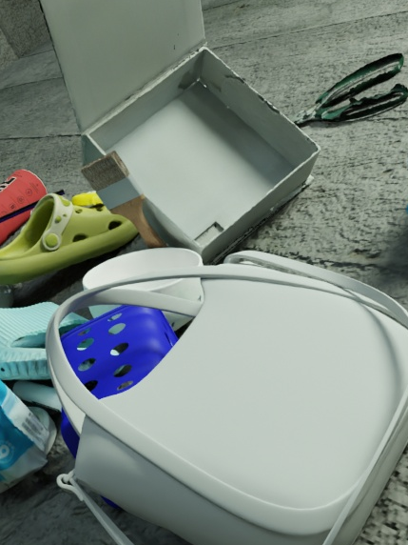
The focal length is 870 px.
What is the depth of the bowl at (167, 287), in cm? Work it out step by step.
Opposite edges: (83, 286), (202, 286)
True size: about 10.2 cm
Size in the image = 202 - 83 = 119 px
Distance = focal length * true size / size in the image = 870 * 10.2 / 119 = 74.6 cm
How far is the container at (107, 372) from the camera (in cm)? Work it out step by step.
Opposite edges: (164, 316), (60, 431)
True size: about 10.8 cm
Size in the image = sqrt((164 - 60)^2 + (431 - 316)^2) = 155 px
Distance = focal length * true size / size in the image = 870 * 10.8 / 155 = 60.6 cm
